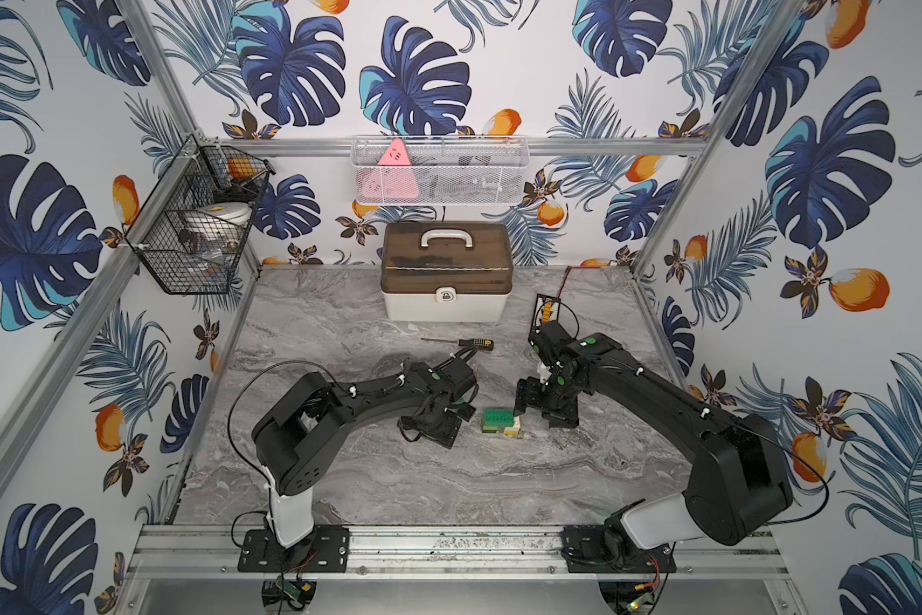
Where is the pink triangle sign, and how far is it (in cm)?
(393, 173), 94.6 cm
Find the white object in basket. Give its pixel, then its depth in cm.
(227, 216), 81.7 cm
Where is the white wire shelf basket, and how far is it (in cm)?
(443, 170), 95.4 cm
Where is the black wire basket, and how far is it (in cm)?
(192, 236), 95.9 cm
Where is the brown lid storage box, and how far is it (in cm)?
(430, 272), 94.5 cm
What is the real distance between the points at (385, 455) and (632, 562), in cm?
49.8
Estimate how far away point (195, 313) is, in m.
0.985
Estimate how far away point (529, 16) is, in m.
0.763
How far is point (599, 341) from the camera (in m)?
0.630
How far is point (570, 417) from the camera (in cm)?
75.1
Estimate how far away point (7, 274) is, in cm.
53.1
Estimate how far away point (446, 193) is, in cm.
92.0
